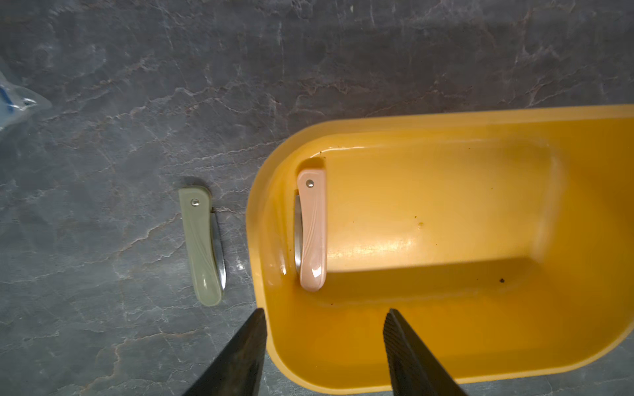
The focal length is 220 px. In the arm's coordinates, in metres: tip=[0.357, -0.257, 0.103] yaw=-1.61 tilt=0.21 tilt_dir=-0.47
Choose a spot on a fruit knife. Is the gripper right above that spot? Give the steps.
Fruit knife: at (312, 233)
Spot straight below the gripper: (311, 235)
Gap right in the picture ≈ 0.000 m
Gap up in the picture ≈ 0.001 m
Picture right, in the arm's axes = (cos(yaw), sin(yaw)) = (cos(-1.61), sin(-1.61)) = (-0.039, -0.999)
Picture up, in the arm's axes = (-sin(yaw), cos(yaw)) = (0.999, -0.039)
Move = gap right × picture right + gap up × picture up = 0.000 × (-0.039, -0.999) + 0.001 × (0.999, -0.039) = (0.001, 0.000) m
New position = tip + move = (0.357, -0.257) + (0.001, 0.000) = (0.358, -0.257) m
Length of the move = √(0.001² + 0.000²) = 0.001 m
Lined up (within 0.02 m)? 0.001 < 0.02, so yes
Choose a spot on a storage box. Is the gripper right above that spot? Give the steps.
Storage box: at (343, 343)
Spot straight below the gripper: (311, 235)
Gap right in the picture ≈ 0.020 m
Gap up in the picture ≈ -0.064 m
Picture right, in the arm's axes = (cos(yaw), sin(yaw)) = (cos(-1.61), sin(-1.61)) = (-0.039, -0.999)
Picture up, in the arm's axes = (-sin(yaw), cos(yaw)) = (0.999, -0.039)
Move = gap right × picture right + gap up × picture up = 0.020 × (-0.039, -0.999) + (-0.064) × (0.999, -0.039) = (-0.065, -0.017) m
New position = tip + move = (0.357, -0.257) + (-0.065, -0.017) = (0.292, -0.274) m
Length of the move = √((-0.065)² + (-0.017)²) = 0.067 m
Lined up (within 0.02 m)? 0.067 ≥ 0.02, so no
